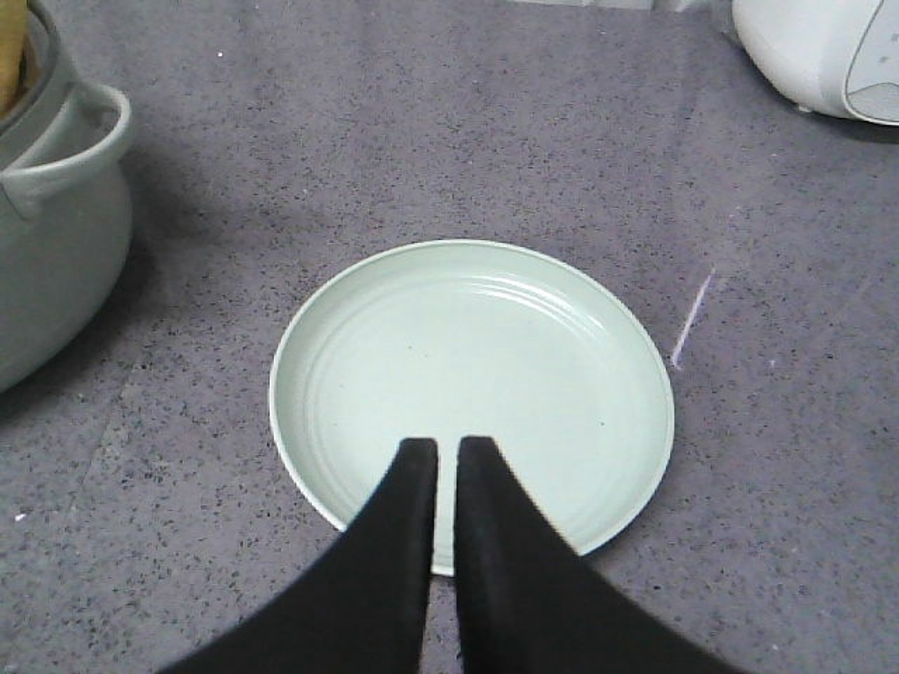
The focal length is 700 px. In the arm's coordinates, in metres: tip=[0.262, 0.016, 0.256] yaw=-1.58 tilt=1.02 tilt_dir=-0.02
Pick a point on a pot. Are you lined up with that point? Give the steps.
Pot: pixel (63, 190)
Spot straight below the gripper: below the picture
Gap right in the picture ≈ -0.159 m
Gap up in the picture ≈ 0.172 m
Picture right, in the arm's axes = (cos(yaw), sin(yaw)) = (cos(-1.58), sin(-1.58)) = (-0.009, -1.000)
Picture up, in the arm's axes = (-sin(yaw), cos(yaw)) = (1.000, -0.009)
Move = gap right × picture right + gap up × picture up = -0.159 × (-0.009, -1.000) + 0.172 × (1.000, -0.009) = (0.173, 0.157) m
Goal = tip + move = (0.262, 0.016) + (0.173, 0.157) = (0.435, 0.173) m
Length of the move = √(0.173² + 0.157²) = 0.234 m
Lined up (within 0.02 m)? 0.234 ≥ 0.02, so no
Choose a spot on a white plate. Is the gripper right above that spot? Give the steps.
White plate: pixel (441, 340)
Spot straight below the gripper: below the picture
Gap right in the picture ≈ 0.004 m
Gap up in the picture ≈ 0.174 m
Picture right, in the arm's axes = (cos(yaw), sin(yaw)) = (cos(-1.58), sin(-1.58)) = (-0.009, -1.000)
Picture up, in the arm's axes = (-sin(yaw), cos(yaw)) = (1.000, -0.009)
Move = gap right × picture right + gap up × picture up = 0.004 × (-0.009, -1.000) + 0.174 × (1.000, -0.009) = (0.174, -0.006) m
Goal = tip + move = (0.262, 0.016) + (0.174, -0.006) = (0.436, 0.010) m
Length of the move = √(0.174² + (-0.006)²) = 0.174 m
Lined up (within 0.02 m)? 0.174 ≥ 0.02, so no
